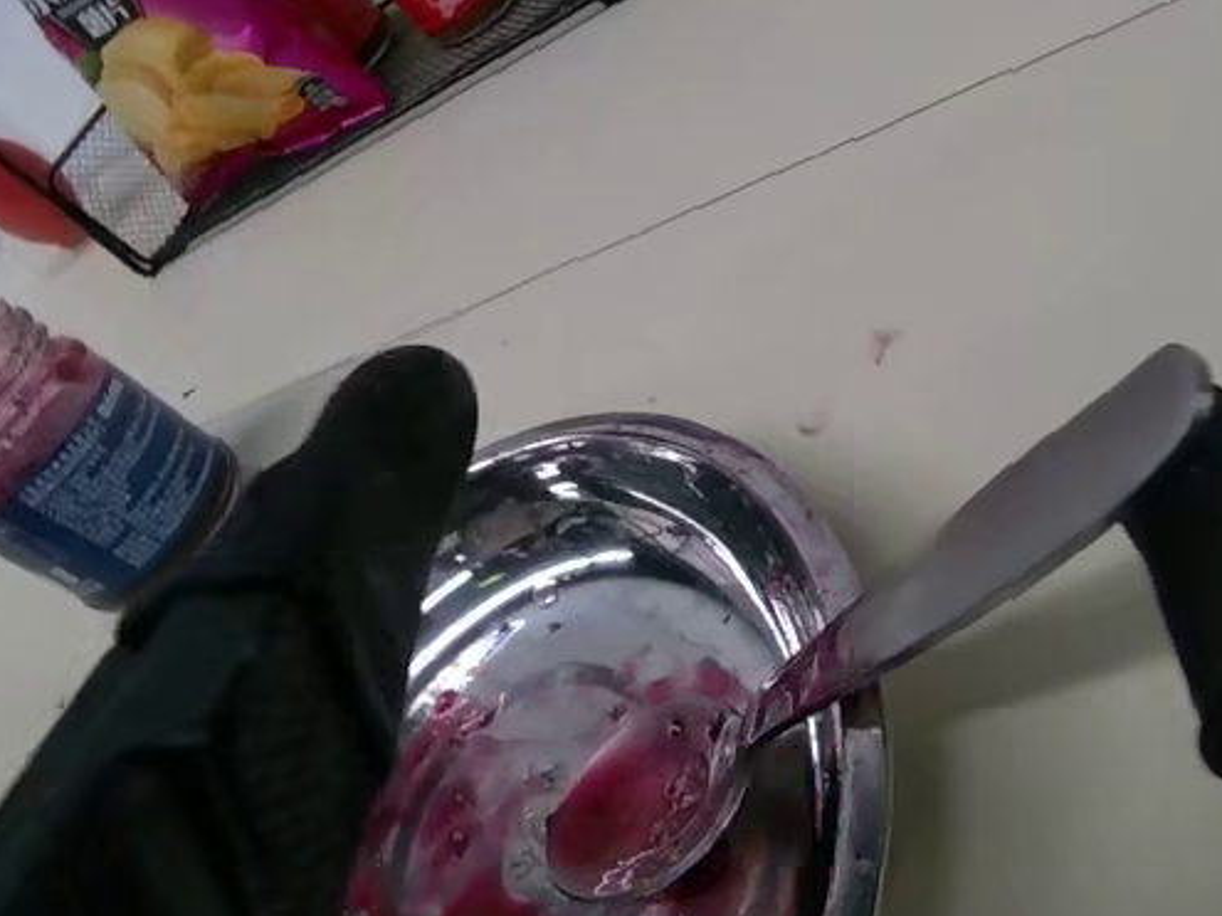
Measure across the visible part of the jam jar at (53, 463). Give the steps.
Physical size ≈ 5.5 cm
Edge pixels: (2, 555), (110, 363)
Size in the image = √((110 − 2)² + (555 − 363)²) = 220 px
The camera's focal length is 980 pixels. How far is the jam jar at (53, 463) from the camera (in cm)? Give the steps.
Distance = focal length × physical size ÷ size in the image = 980 × 5.5 ÷ 220 = 24.5 cm
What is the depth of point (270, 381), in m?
0.34
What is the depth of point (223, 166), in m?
0.48
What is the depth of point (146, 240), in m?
0.50
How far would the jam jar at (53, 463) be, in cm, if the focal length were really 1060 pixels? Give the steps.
Distance = focal length × physical size ÷ size in the image = 1060 × 5.5 ÷ 220 = 26.5 cm
